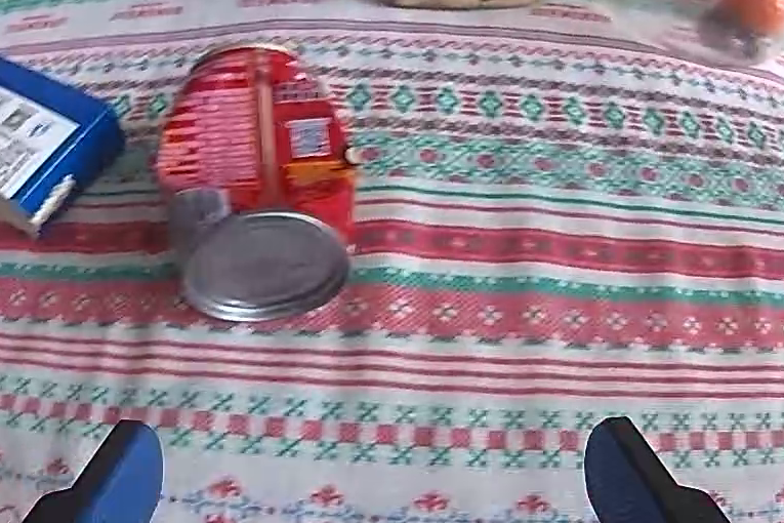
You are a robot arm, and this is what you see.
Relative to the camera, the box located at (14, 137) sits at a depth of 22 centimetres.
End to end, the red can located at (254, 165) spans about 9 centimetres.
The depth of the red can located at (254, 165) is 20 centimetres.
